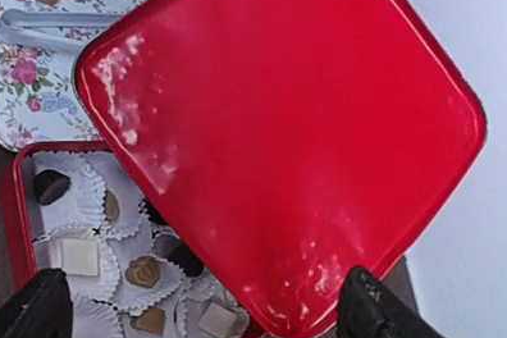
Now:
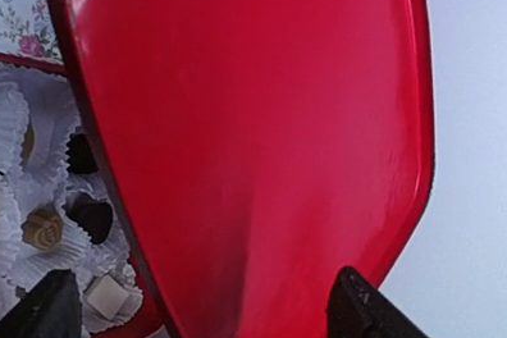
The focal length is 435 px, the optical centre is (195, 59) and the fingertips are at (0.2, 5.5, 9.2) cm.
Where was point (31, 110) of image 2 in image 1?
[106, 181]
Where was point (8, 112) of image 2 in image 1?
[90, 186]
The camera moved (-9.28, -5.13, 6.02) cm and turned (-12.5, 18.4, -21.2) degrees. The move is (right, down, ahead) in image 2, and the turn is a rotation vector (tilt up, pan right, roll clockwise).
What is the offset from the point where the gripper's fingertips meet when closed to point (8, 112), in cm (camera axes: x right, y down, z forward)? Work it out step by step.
Same point in image 1: (90, 186)
Lens distortion: noticeable, but triangulation still works here
Without the rotation = (90, 186) rotated by (12.5, -18.4, 21.2) degrees = (-96, 21)
Shift in x = -96 − 8 = -104 px
Pixels from centre = -96 − 195 = -291 px
Depth = (focal length × move right − pixels from centre × move ahead) ÷ shift = (435 × (-9.28) − (-291) × 6.02) ÷ (-104) = (-4036.8 − (-1751.82)) ÷ (-104) = -2284.98 ÷ (-104) = 22.0 cm
Right of the camera ≈ -10.2 cm
Down from the camera ≈ 2.8 cm
From the fingertips = (right, down, depth) − fingertips = (-10.2, 2.8, 22.0) − (0.2, 5.5, 9.2) = (-10.4, -2.7, 12.8) cm
Would the fingertips close on that exact spot? no
